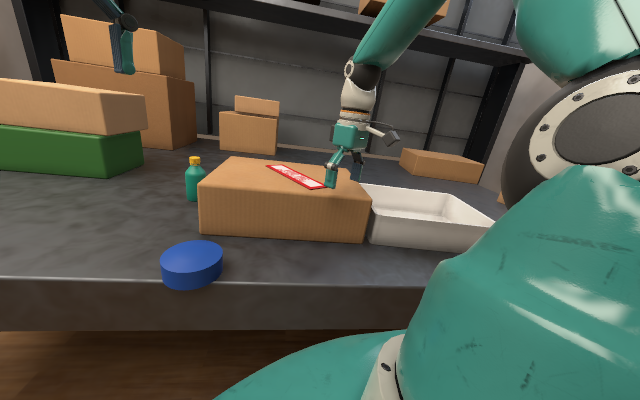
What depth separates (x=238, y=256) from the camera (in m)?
0.497

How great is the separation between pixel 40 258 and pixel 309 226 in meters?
0.496

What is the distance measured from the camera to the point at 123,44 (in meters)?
0.236

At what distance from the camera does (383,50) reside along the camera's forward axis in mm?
393

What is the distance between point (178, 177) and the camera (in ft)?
2.924

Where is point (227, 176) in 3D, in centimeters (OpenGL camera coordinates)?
(-22.4, 5.7, -57.0)

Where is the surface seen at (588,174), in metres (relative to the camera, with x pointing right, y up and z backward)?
(0.096, 0.009, -0.084)

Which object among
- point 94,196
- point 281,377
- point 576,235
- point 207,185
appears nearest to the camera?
point 576,235

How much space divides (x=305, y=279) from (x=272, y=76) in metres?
1.738

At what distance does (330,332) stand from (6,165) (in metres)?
1.359

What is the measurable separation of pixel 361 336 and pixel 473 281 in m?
0.142

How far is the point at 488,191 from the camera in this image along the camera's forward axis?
1.360 meters

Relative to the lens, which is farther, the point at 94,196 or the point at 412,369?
the point at 94,196

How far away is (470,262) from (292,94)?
194.5 cm

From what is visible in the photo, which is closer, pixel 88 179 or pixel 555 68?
pixel 555 68

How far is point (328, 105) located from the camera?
6.227 feet

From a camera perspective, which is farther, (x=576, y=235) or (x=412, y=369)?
(x=412, y=369)

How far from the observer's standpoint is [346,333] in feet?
3.903

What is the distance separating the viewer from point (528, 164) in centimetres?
11.0

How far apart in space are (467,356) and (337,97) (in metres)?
1.998

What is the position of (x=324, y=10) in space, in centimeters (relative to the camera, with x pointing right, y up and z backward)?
(2.6, 107.9, -134.1)

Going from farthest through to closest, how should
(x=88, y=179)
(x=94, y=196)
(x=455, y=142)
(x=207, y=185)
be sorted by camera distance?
(x=455, y=142) → (x=88, y=179) → (x=94, y=196) → (x=207, y=185)

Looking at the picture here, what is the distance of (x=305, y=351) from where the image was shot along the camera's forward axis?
19.3 cm
